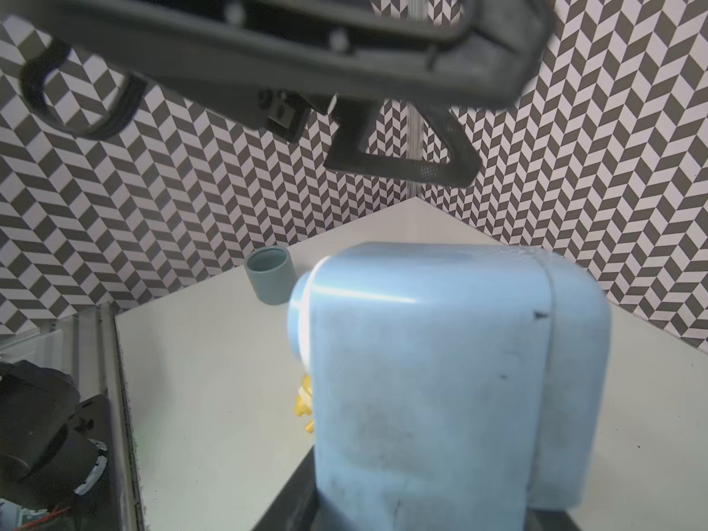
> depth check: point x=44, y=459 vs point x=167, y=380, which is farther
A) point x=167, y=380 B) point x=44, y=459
A
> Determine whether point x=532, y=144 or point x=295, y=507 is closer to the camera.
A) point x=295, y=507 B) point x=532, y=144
A
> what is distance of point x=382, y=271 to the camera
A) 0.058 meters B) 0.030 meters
A
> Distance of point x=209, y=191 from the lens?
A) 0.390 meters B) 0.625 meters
B
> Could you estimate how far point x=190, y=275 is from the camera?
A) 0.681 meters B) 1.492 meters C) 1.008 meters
A
